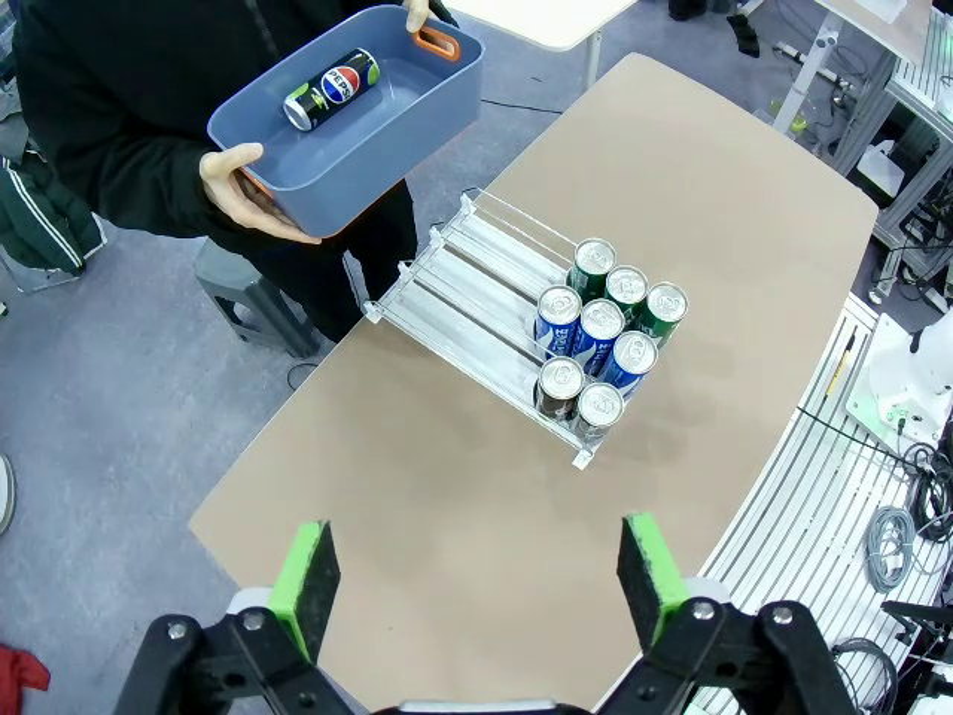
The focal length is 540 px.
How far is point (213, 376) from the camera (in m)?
1.72
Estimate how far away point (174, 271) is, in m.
1.87
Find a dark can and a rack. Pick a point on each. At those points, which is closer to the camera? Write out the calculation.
Dark can: at (560, 383), depth ≈ 60.1 cm
Rack: at (465, 298), depth ≈ 77.4 cm
Comparison: 60.1 < 77.4
Closer to the camera: dark can
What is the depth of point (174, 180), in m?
0.50
